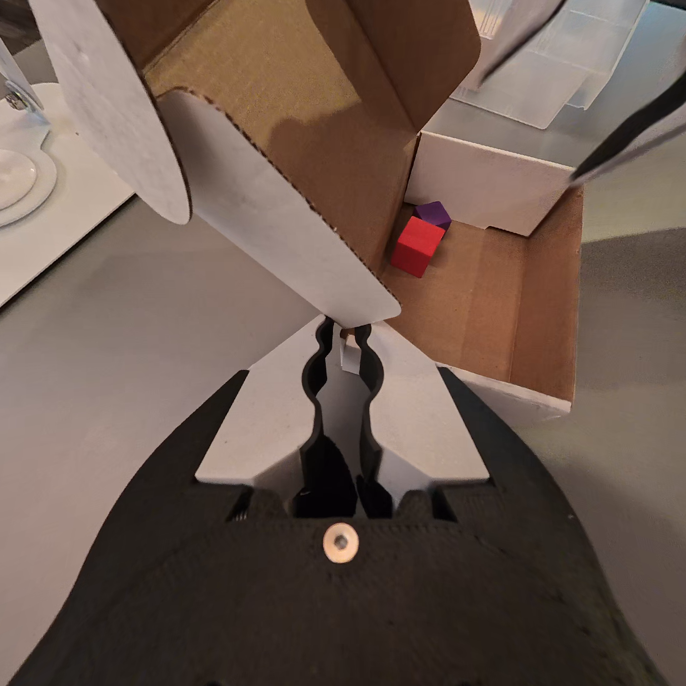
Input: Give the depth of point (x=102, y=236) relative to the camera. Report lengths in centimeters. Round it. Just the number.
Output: 21
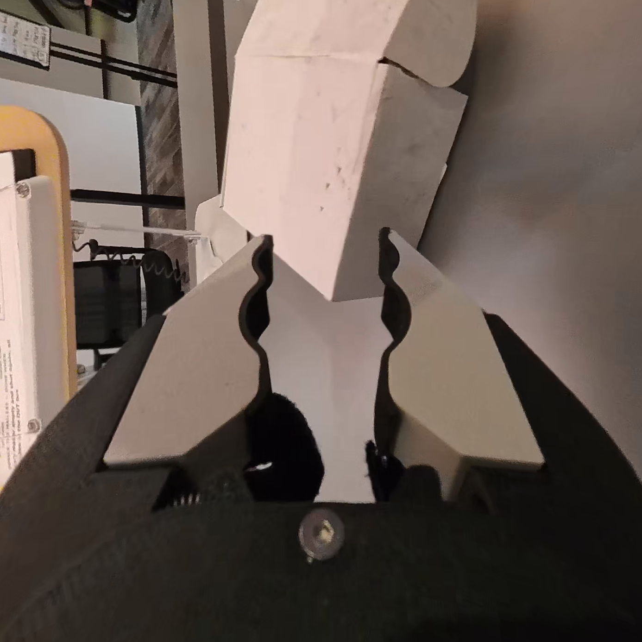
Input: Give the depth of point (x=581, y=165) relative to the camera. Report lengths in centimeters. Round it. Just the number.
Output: 13
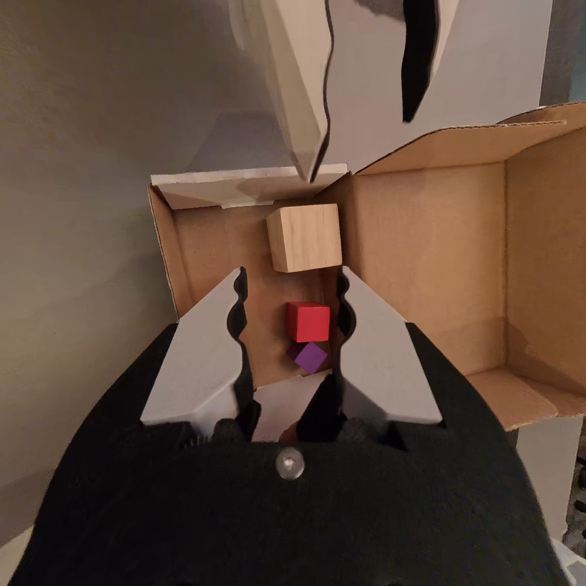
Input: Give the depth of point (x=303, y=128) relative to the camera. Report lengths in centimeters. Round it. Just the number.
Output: 10
